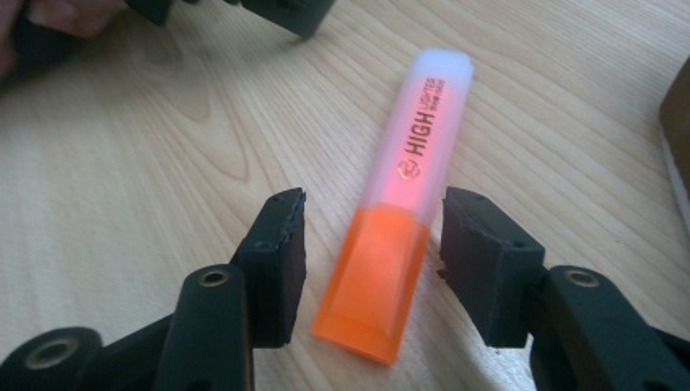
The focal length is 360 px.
Input: How much is the width of the orange highlighter (centimetres)?
Output: 2.3 cm
Input: Camera distance of the orange highlighter (centimetres)?
Output: 9.5 cm
